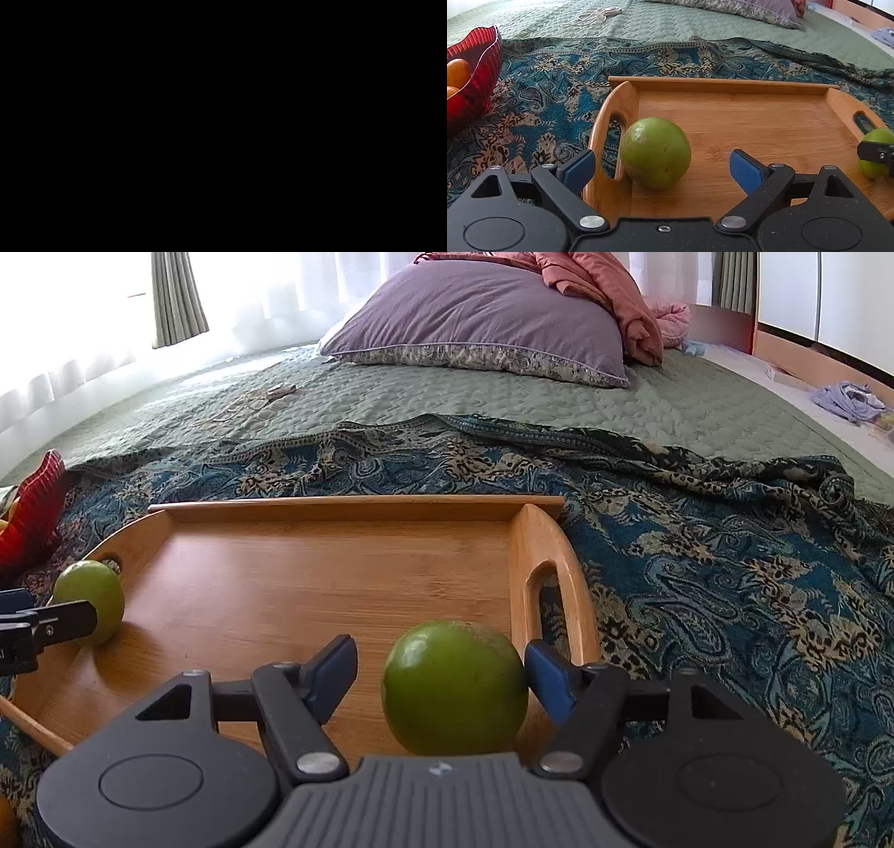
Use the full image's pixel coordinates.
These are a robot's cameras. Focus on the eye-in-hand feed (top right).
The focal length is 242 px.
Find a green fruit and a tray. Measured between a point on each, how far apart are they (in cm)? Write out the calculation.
Green fruit: pixel (655, 152), depth ≈ 17.2 cm
Tray: pixel (746, 122), depth ≈ 28.0 cm
Offset across the image ≈ 10.7 cm
Depth offset = 28.0 - 17.2 = 10.8 cm
Total distance = √(offset across the image² + depth offset²) = √(10.7² + 10.8²) = 15.2 cm
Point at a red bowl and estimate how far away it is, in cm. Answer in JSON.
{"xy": [474, 83], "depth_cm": 21.7}
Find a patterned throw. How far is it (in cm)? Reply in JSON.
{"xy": [542, 96], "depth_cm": 30.2}
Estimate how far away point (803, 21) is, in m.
0.858
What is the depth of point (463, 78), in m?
0.266
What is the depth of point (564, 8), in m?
0.814
